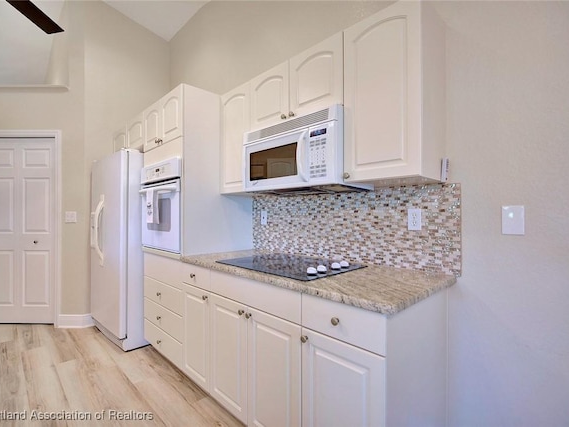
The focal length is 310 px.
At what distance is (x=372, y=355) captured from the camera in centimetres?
105

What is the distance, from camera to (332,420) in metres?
1.18

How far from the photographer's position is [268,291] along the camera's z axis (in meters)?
1.44

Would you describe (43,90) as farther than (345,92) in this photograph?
Yes

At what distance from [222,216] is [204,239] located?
0.76ft

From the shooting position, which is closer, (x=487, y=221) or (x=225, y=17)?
(x=487, y=221)

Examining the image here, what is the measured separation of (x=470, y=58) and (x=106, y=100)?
3440mm

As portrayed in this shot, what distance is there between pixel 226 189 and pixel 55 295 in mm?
2401

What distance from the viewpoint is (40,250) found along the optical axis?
329 centimetres

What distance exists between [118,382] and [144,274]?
80 cm

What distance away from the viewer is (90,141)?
3.25 metres

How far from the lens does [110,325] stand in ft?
8.79

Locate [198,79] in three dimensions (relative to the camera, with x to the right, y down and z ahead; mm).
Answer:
(-905, -1413, 3240)

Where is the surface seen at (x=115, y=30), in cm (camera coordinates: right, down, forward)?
(-186, -202, 341)

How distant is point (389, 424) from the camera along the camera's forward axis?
104cm

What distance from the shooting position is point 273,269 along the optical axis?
5.21ft

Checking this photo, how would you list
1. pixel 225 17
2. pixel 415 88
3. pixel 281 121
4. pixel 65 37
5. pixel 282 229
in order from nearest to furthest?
pixel 415 88 < pixel 281 121 < pixel 282 229 < pixel 225 17 < pixel 65 37

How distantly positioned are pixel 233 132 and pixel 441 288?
1648 mm

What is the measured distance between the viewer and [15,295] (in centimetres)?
330

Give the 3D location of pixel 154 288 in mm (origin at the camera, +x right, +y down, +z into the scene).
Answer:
(-1018, 589, 2417)

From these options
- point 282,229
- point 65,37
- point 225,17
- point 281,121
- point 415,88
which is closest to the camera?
point 415,88

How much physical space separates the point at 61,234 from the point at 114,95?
5.22 feet
